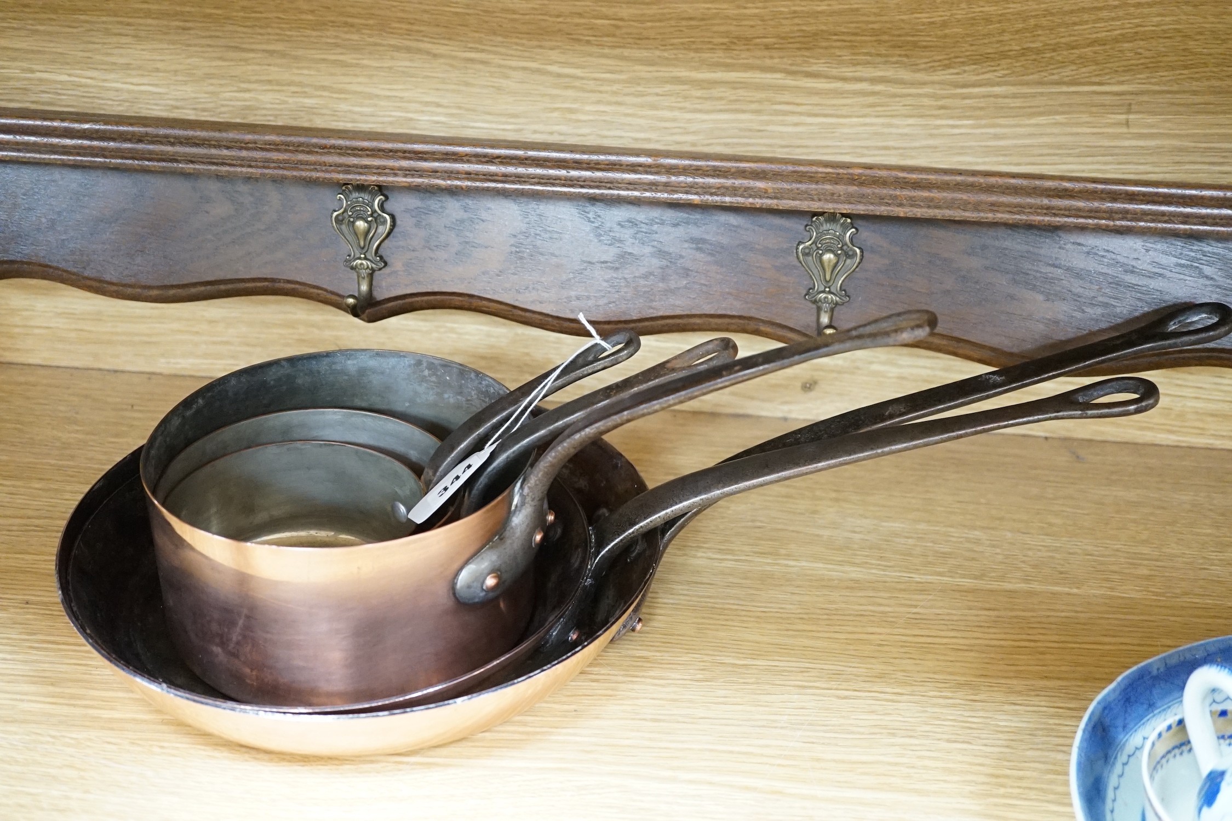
Question: width of the decorative brass hook plate at [362, 237]?
[A] 0.025 m
[B] 0.013 m
[C] 0.007 m
Answer: A

Question: From the camera's point of view, is the decorative brass hook plate at [362, 237] or the cast iron pan handle at [850, 451] farther away?
[A] the cast iron pan handle
[B] the decorative brass hook plate
Answer: B

Question: The cast iron pan handle at [850, 451], length end to end?
[A] 0.473 m
[B] 0.244 m
[C] 0.917 m
[D] 0.126 m
Answer: B

